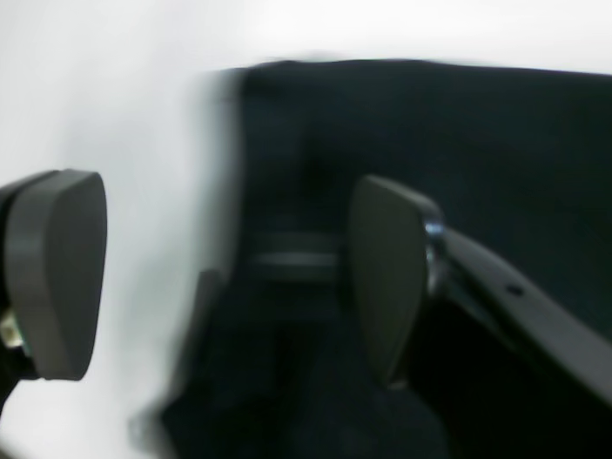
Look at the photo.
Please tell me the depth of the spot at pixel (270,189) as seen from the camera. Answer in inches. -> Maybe 9.7 inches.
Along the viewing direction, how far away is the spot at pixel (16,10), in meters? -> The spot at pixel (16,10) sits about 0.298 meters away.
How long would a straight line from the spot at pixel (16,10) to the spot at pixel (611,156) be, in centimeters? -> About 34.6 centimeters apart.
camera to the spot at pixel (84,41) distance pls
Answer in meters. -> About 0.282 meters.
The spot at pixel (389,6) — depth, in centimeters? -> Maybe 23.6 centimeters.
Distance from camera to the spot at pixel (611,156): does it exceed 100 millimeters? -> yes
